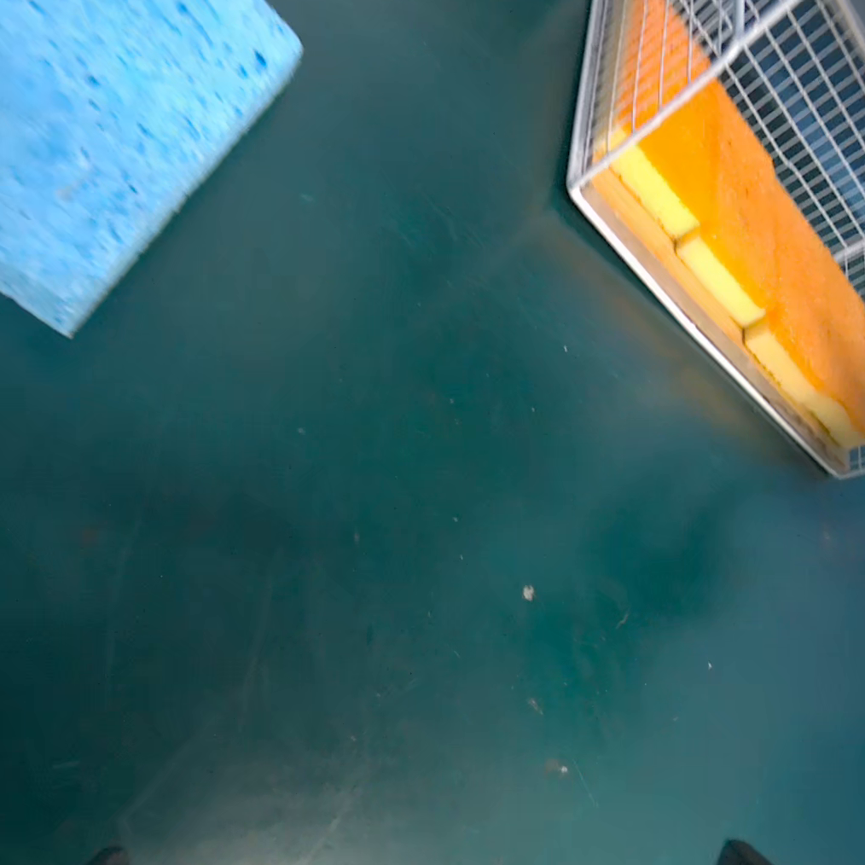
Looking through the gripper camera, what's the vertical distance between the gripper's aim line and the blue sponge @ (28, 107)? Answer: up: 4.2 in
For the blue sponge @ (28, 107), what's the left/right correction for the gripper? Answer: left: 3.6 in
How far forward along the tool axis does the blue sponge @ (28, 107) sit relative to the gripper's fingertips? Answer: approx. 3.7 in
